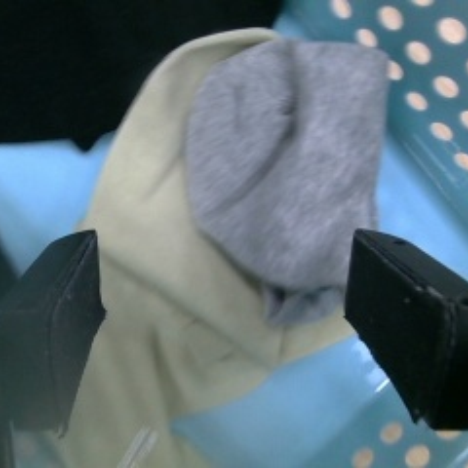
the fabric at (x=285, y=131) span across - 7 cm
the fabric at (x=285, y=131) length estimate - 10 cm
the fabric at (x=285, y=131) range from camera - 15 cm
